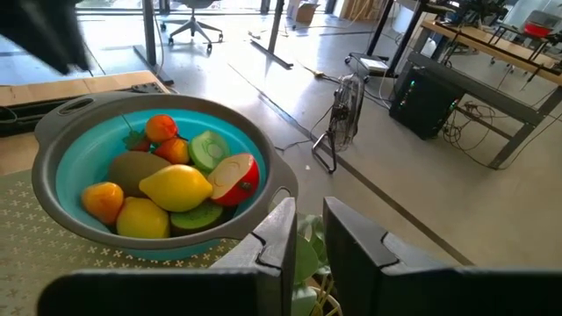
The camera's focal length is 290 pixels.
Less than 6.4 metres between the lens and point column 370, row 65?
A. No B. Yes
B
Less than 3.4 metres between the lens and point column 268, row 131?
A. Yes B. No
A
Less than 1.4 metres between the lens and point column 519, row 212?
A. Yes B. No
B
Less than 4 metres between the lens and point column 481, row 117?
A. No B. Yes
B
